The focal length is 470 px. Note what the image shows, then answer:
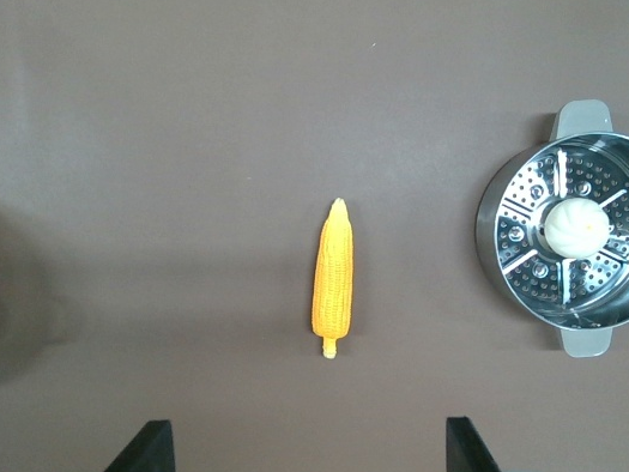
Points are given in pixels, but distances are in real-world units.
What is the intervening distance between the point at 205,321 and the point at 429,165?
369 millimetres

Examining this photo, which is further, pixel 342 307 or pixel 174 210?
pixel 174 210

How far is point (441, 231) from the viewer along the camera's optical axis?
2.016 ft

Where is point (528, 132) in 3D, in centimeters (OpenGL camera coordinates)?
(28.2, 13.6, -59.7)

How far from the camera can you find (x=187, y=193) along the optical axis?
63.2cm

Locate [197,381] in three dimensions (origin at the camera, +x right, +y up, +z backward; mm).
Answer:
(-164, -204, -650)

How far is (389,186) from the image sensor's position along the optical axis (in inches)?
24.20

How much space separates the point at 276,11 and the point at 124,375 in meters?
0.533

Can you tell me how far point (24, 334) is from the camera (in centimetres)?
66.0

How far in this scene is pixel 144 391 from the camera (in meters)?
0.656

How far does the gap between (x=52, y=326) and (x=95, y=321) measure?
6.2 cm

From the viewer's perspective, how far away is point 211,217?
0.632 meters

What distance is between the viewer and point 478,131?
601 mm

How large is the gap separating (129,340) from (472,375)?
0.480 metres

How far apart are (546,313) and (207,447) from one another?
0.505 m

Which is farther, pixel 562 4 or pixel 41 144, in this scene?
pixel 41 144

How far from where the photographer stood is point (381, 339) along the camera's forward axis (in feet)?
2.070

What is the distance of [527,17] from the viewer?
0.587 metres

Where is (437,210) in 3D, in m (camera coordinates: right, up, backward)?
(0.165, 0.034, -0.613)

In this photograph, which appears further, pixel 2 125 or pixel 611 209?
pixel 2 125

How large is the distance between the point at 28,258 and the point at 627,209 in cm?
81.1
